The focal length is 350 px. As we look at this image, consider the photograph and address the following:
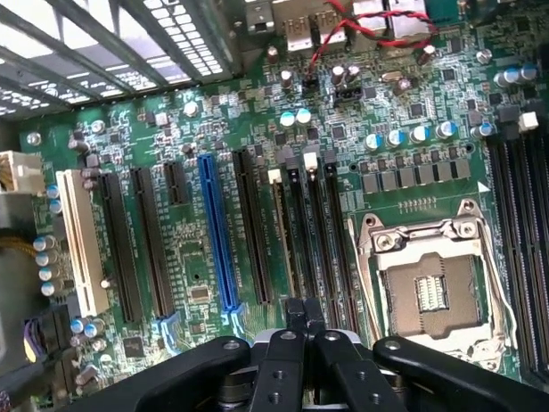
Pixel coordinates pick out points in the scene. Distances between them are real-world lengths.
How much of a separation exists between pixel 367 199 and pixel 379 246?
2.8 cm

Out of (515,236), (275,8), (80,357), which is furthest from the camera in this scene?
(80,357)

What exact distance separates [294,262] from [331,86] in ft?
0.340

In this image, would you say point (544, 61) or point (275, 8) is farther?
point (544, 61)

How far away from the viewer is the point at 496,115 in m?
0.196

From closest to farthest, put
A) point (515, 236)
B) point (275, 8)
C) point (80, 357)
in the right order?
point (275, 8) < point (515, 236) < point (80, 357)

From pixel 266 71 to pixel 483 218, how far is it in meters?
0.149

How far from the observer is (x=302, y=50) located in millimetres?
190

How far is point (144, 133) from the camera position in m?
0.211

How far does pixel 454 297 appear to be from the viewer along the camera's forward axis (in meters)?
0.199

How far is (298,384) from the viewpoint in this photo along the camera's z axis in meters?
0.079

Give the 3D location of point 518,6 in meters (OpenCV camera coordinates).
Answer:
(0.137, -0.112, 0.196)

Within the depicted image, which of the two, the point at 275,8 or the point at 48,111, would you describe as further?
the point at 48,111

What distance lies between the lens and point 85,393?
0.216 metres

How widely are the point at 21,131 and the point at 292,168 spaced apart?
0.559ft

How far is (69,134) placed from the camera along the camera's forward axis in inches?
8.42

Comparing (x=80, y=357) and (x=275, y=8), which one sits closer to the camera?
(x=275, y=8)

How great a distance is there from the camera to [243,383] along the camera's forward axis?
0.099 metres

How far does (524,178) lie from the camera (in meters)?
0.193

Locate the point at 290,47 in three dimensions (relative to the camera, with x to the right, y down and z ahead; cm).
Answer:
(0.8, -8.5, 18.8)

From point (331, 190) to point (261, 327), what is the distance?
0.301ft

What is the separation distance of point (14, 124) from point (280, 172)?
166 mm

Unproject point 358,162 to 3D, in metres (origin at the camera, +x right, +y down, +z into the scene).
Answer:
(0.049, -0.025, 0.203)
